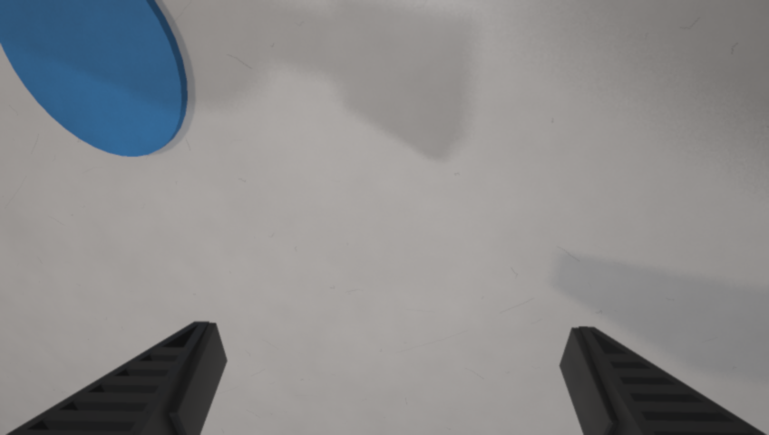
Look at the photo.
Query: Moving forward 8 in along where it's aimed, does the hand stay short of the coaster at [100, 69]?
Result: No.
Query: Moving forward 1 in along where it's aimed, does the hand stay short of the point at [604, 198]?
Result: Yes.
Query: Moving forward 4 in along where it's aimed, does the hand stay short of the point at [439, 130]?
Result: No.
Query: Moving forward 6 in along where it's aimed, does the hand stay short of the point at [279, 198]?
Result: No.
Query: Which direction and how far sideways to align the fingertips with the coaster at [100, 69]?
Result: 0.123 m to the left.
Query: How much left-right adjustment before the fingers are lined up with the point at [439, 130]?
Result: 0.016 m to the right.
